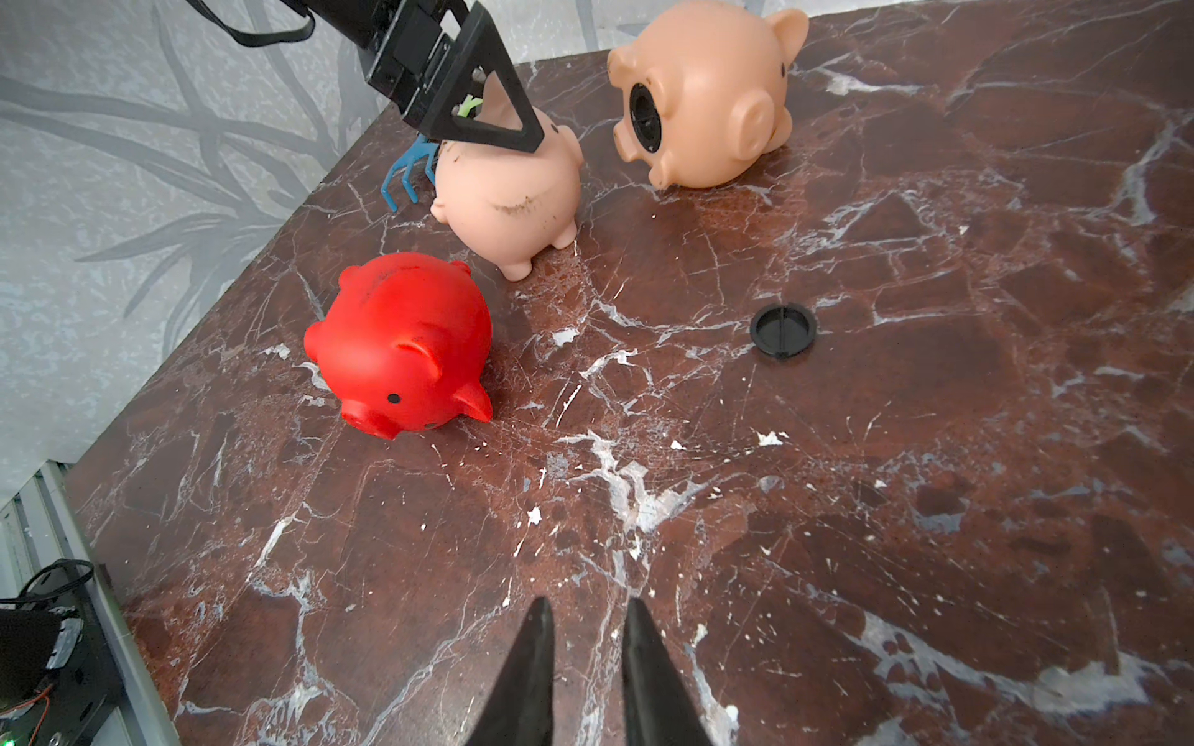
I need the width of the loose black plug located at (782,330). A rough figure will do. Don't use digits. Four centimetres.
How far from the camera would you say the loose black plug located at (782,330) is? A rough figure will do. Don't use digits. Twenty-five centimetres.
